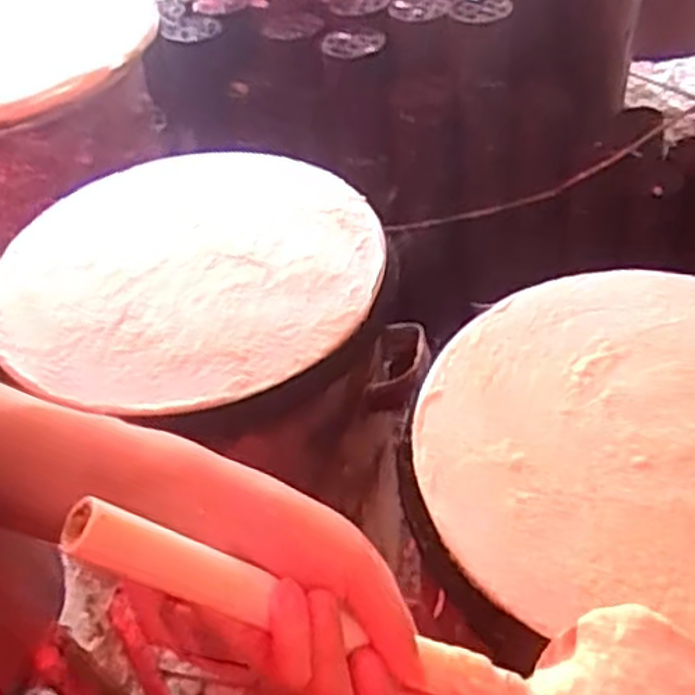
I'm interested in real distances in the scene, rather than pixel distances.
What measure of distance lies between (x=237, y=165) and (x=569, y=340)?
0.422 meters

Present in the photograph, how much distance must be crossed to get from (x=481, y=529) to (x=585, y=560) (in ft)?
0.229

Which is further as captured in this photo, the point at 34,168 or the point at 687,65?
the point at 687,65

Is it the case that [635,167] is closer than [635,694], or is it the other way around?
[635,694]

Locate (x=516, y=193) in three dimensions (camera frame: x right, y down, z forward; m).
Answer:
(0.261, -0.236, 1.337)

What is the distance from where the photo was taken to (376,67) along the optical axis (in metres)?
1.333

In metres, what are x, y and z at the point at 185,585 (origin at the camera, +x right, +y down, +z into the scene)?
(-0.058, 0.085, 0.302)

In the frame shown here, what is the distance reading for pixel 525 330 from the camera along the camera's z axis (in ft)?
2.322

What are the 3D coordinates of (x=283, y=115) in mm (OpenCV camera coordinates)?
(-108, -390, 1472)

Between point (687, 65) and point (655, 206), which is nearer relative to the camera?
point (655, 206)

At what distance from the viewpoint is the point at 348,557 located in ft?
1.103

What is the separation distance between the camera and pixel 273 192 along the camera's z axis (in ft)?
2.896

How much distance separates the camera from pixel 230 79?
146.8 centimetres

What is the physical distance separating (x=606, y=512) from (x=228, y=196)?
1.646 feet

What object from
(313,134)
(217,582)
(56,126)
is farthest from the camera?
(313,134)

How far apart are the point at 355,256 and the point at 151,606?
0.541 metres

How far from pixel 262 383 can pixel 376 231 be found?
0.213m

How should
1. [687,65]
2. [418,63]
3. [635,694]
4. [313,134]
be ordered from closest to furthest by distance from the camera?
1. [635,694]
2. [418,63]
3. [313,134]
4. [687,65]

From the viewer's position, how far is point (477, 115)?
1316 mm

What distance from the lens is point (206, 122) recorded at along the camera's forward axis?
1517mm

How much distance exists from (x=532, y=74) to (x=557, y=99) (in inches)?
2.24

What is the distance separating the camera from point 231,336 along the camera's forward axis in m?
0.741

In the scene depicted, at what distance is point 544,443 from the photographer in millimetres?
619
